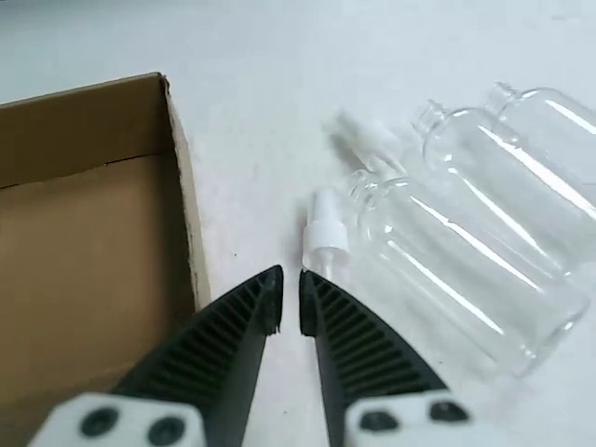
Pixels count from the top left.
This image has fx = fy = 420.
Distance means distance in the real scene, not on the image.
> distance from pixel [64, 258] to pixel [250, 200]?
Around 10.8 cm.
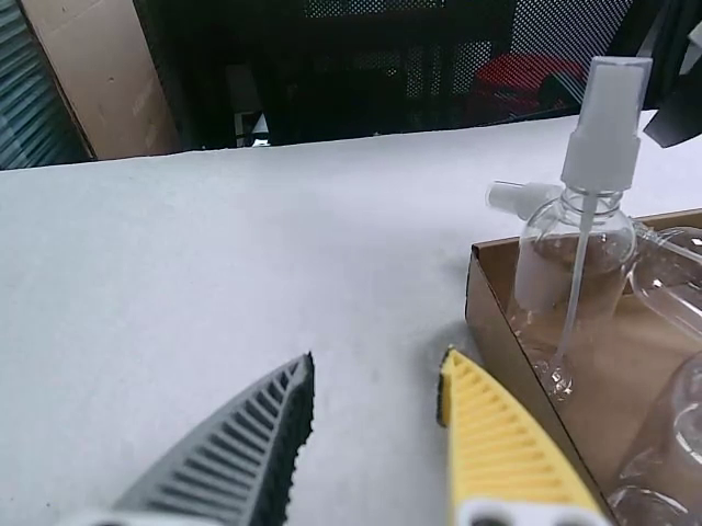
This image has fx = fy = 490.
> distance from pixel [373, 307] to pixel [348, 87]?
Around 46.2 cm.
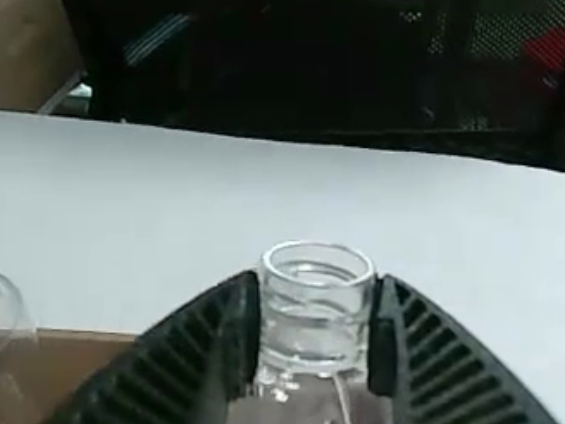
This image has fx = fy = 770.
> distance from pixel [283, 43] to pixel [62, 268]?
Around 31.8 cm.
